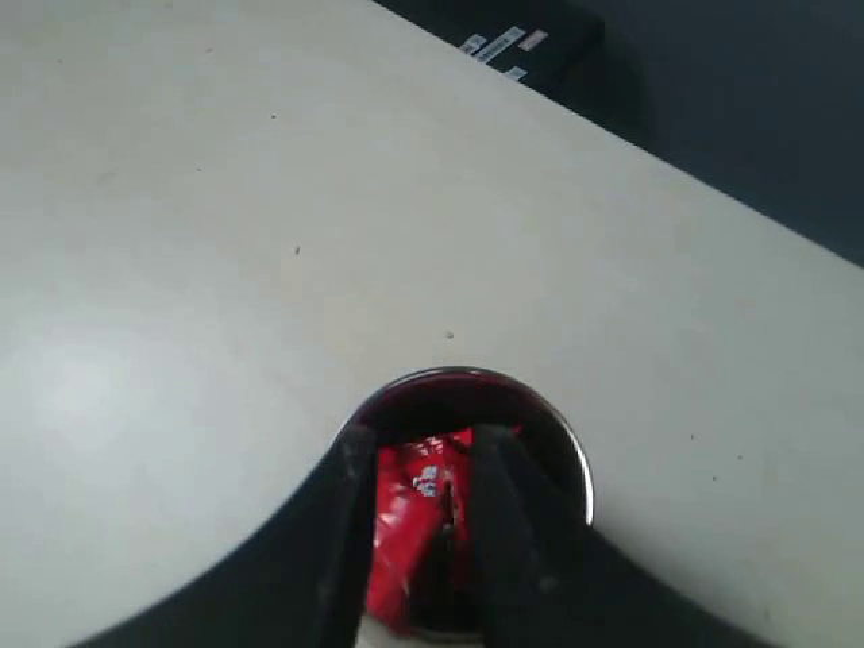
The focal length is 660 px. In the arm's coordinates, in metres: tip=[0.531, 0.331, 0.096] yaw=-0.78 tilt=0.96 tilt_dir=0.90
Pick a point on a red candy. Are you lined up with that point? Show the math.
Red candy: at (407, 528)
Where the gripper would land if it went straight down: (446, 523)
Offset right in the image ≈ -0.009 m
Offset up in the image ≈ -0.001 m
Image right, in the arm's axes = (cos(yaw), sin(yaw)) = (cos(-0.78), sin(-0.78)) = (0.711, -0.703)
Image up, in the arm's axes = (-sin(yaw), cos(yaw)) = (0.703, 0.711)
Move = offset right × image right + offset up × image up = -0.009 × (0.711, -0.703) + (-0.001) × (0.703, 0.711) = (-0.007, 0.006) m
New position = tip + move = (0.531, 0.331) + (-0.007, 0.006) = (0.524, 0.337) m
Distance to move = √((-0.007)² + 0.006²) = 0.009 m
Lined up (within 0.02 m)? 0.009 < 0.02, so yes
